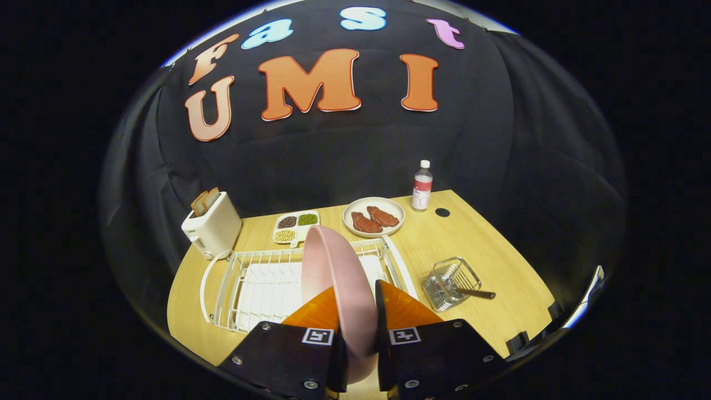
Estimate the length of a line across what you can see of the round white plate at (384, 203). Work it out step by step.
Real span ≈ 19.0 cm
Edge pixels: (343, 217), (404, 217)
Apparent span = 404 - 343 = 61 px
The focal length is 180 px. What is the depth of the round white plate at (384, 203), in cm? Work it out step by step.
Depth = focal length · real span / apparent span = 180 · 19.0 / 61 = 56.1 cm
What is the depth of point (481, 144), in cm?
61.0
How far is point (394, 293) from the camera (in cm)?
11.4
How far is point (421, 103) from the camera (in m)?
0.53
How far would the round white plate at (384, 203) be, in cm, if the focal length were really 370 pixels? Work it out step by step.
Depth = focal length · real span / apparent span = 370 · 19.0 / 61 = 115.2 cm
